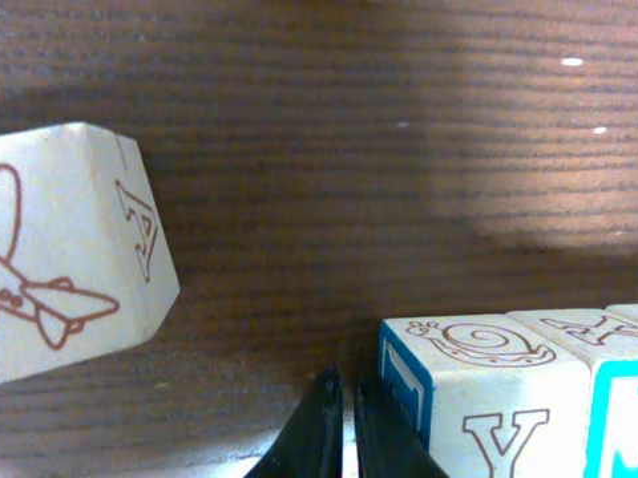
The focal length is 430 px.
how much left or right till im lined up with the cream-faced wooden cube at [51, 287] left by 37 millimetres
How far back from the lens is the cream-faced wooden cube at [51, 287]? 55 millimetres
On the wrist camera, does the arm need to shift up or down to be pointed dead at the cream-faced wooden cube at [51, 287]? up
